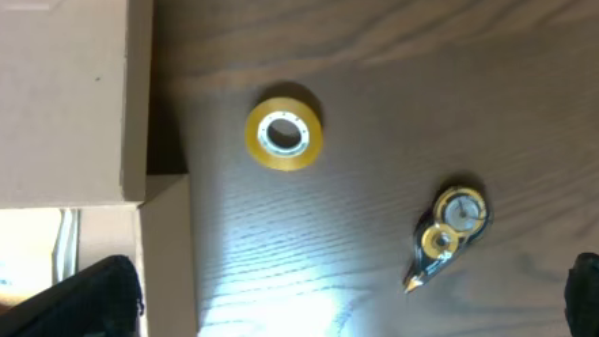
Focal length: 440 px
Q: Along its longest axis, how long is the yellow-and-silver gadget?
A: 8.1 centimeters
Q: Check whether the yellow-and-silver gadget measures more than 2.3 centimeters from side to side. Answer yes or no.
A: yes
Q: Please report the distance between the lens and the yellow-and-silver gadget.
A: 34.6 centimeters
